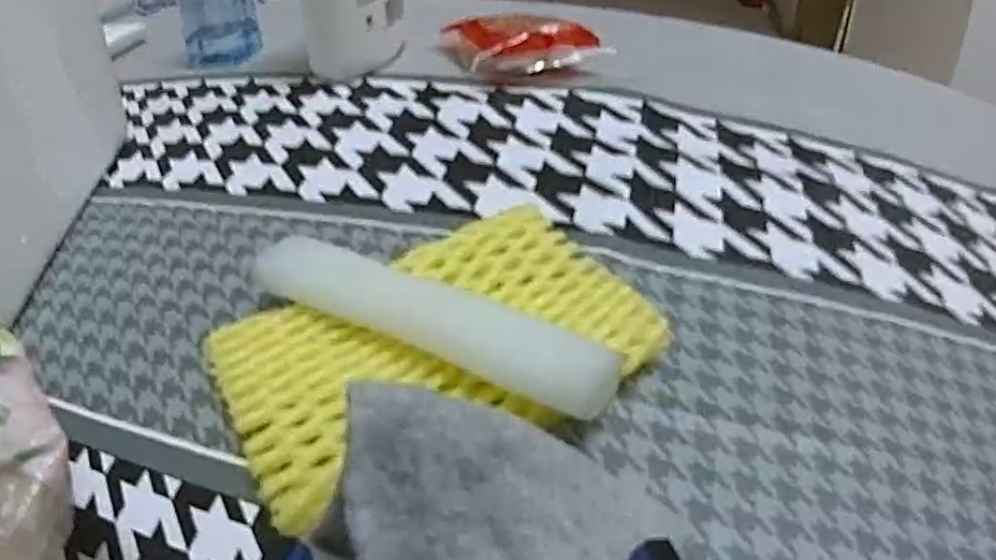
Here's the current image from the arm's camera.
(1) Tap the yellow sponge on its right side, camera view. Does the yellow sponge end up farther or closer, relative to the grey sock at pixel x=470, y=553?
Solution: farther
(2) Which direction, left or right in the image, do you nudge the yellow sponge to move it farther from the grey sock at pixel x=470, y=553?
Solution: left
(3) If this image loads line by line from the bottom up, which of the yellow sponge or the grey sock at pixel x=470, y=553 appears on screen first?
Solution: the grey sock
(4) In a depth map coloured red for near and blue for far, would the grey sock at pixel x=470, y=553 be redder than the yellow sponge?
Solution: yes
